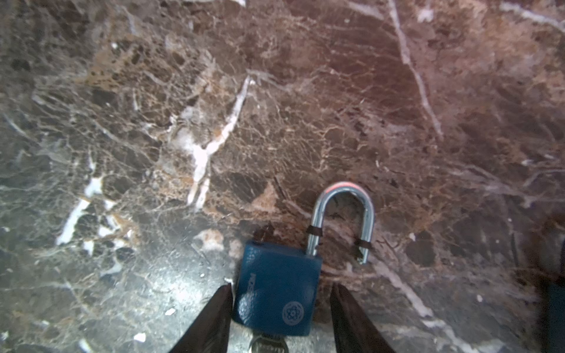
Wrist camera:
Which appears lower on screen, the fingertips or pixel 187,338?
pixel 187,338
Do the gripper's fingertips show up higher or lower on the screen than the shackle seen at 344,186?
lower
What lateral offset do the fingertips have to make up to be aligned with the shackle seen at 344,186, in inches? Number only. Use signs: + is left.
-1.4
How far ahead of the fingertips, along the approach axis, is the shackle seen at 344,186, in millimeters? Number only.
28
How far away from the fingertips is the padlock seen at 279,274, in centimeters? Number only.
1.3
